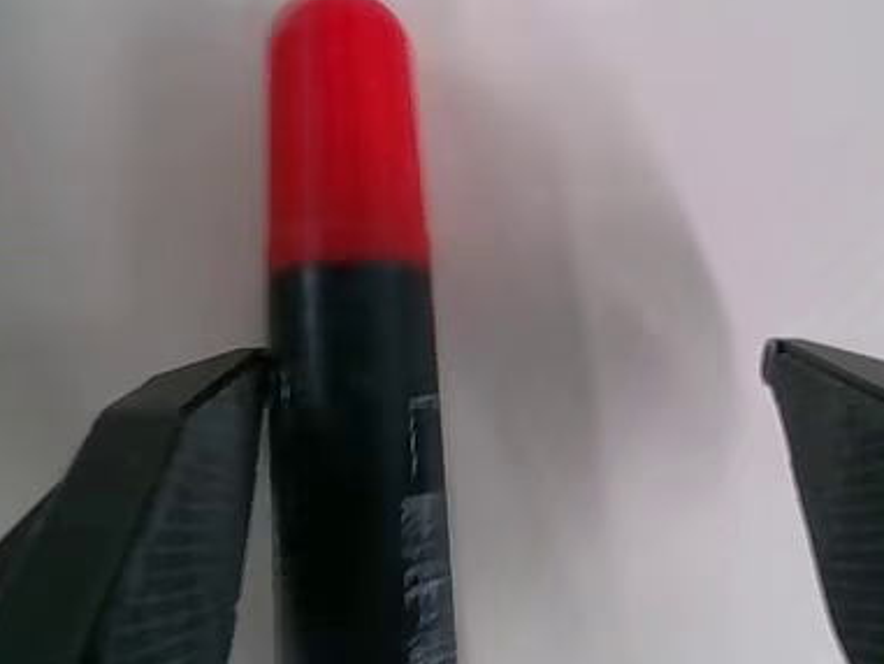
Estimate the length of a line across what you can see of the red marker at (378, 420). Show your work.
Actual size ≈ 1.7 cm
Opposite edges: (271, 428), (440, 417)
Size in the image = √((440 − 271)² + (428 − 417)²) = 169 px
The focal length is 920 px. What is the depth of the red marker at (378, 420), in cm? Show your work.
Depth = focal length × actual size ÷ size in the image = 920 × 1.7 ÷ 169 = 9.3 cm
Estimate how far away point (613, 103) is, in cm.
11.7
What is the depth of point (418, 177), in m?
0.105
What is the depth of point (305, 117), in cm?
9.9
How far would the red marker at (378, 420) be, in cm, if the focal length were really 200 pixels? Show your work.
Depth = focal length × actual size ÷ size in the image = 200 × 1.7 ÷ 169 = 2.0 cm
